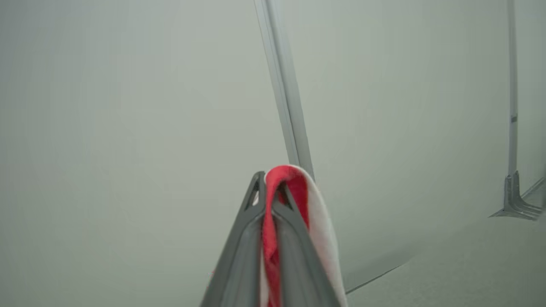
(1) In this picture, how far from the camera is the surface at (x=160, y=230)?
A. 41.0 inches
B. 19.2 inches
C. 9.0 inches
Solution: B. 19.2 inches
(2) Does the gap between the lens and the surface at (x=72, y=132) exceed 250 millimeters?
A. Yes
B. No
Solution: A. Yes
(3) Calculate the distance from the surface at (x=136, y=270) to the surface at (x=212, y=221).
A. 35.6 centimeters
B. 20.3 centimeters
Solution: B. 20.3 centimeters
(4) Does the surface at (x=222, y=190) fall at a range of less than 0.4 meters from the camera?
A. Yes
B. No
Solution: B. No
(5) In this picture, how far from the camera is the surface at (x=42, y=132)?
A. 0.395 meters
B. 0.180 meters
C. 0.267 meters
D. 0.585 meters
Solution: A. 0.395 meters
